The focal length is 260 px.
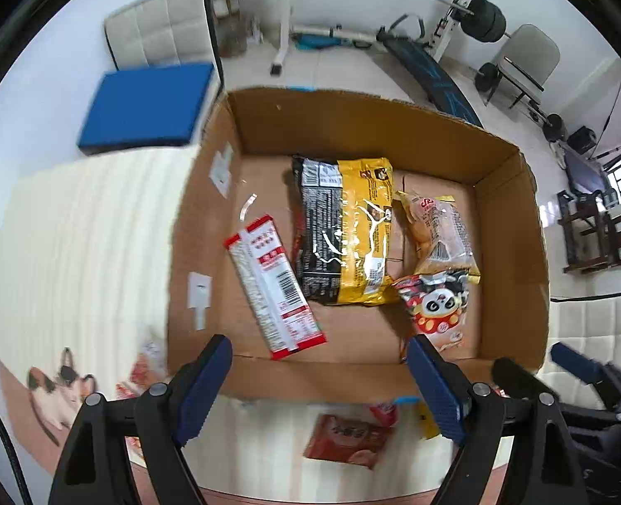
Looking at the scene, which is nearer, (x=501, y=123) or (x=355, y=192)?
(x=355, y=192)

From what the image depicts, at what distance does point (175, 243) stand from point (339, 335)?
163 mm

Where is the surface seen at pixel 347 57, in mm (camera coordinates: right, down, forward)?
(245, -1359, 1399)

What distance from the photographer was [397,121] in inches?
7.93

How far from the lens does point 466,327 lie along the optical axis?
23.7cm

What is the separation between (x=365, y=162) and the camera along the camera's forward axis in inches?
9.57

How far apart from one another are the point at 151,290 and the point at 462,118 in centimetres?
152.6

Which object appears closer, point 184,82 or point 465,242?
point 465,242

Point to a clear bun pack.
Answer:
[437,230]

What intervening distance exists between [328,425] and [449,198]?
276 millimetres

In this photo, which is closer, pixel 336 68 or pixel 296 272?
pixel 296 272

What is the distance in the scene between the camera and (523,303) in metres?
0.182

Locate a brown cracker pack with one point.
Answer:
(350, 437)

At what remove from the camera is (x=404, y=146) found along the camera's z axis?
231mm

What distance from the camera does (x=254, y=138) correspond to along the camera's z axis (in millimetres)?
235

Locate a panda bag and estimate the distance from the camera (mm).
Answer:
(437, 313), 198 mm

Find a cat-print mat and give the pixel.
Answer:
[64, 383]

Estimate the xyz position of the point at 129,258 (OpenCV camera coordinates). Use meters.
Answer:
(-0.212, 0.004, 0.247)

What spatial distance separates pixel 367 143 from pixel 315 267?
13.4cm

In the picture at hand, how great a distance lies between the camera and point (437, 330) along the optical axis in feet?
0.651

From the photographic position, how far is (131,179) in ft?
0.885

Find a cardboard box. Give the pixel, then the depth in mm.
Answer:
[358,122], 210 mm
